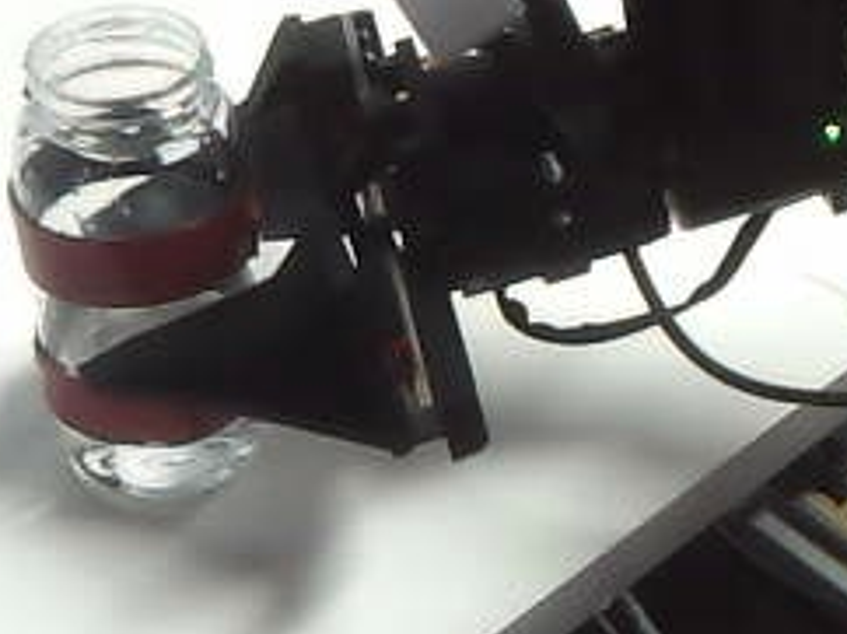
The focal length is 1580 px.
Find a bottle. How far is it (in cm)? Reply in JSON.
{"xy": [134, 215], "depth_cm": 38.7}
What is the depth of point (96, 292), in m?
0.40
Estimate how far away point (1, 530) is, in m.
0.46
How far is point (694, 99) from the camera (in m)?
0.38
